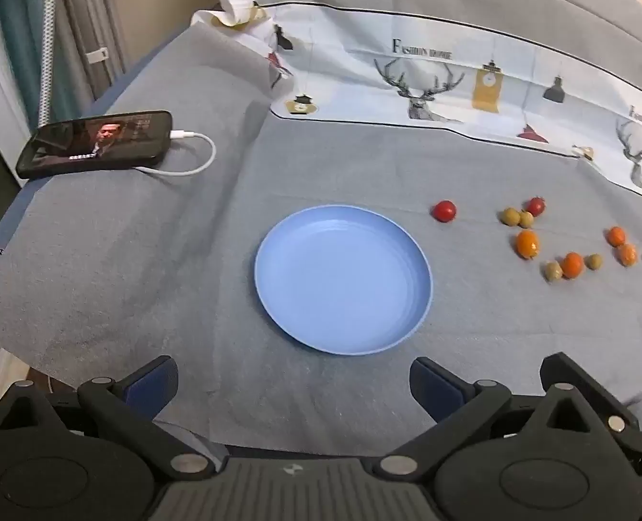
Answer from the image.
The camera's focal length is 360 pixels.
which one closer to camera, the surface at (250, 244) or the surface at (545, 101)?
Answer:
The surface at (250, 244).
Which lies at a shorter distance from the camera: the surface at (547, 262) or the surface at (482, 366)?
Answer:
The surface at (482, 366).
Looking at this photo, what's the depth of the surface at (49, 39)?
Answer:
~41.5 centimetres.
How far does the surface at (250, 244) sit from the surface at (547, 262)?
Answer:
~41.4 centimetres.
Find the distance between the surface at (231, 206) and the camera.
Answer:
~43.8 centimetres.
Depth reading at the surface at (463, 56)?
Answer:
~58.2 centimetres.
Please compute the straight-line distance between the surface at (482, 366) and the surface at (49, 39).
Answer:
~85.5 centimetres.
